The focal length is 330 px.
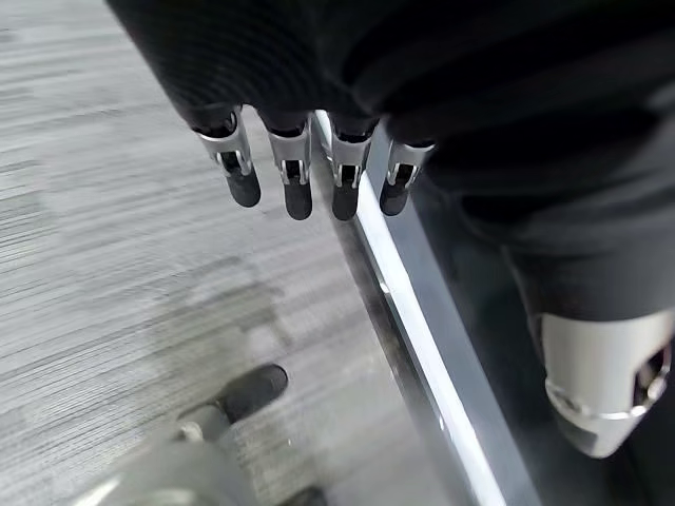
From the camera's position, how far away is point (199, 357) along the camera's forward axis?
49.9cm

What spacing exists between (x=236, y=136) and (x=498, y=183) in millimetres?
97

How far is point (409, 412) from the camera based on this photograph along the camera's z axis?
22.52 inches

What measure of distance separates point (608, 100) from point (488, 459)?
50.4 cm

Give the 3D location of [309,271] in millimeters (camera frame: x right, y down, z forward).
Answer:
(-60, -1, 563)

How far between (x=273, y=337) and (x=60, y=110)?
0.48 m

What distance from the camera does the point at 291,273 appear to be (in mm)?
554

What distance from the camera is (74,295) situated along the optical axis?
0.47 m

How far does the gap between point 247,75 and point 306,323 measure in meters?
0.50

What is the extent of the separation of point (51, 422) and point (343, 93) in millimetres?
590

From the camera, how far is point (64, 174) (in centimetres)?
49.2

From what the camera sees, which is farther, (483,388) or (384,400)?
(384,400)

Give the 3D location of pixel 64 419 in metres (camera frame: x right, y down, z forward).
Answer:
(-0.377, 0.199, 0.445)

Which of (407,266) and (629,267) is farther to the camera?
(407,266)

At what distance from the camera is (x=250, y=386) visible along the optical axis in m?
0.51

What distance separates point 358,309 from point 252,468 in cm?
29.2

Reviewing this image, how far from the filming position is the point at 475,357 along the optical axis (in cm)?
45.4

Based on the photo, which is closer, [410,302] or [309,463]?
[410,302]

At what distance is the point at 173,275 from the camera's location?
0.51 meters

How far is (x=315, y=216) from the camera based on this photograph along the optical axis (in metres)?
0.58

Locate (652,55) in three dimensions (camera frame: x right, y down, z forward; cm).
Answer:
(4.0, -2.8, 4.2)
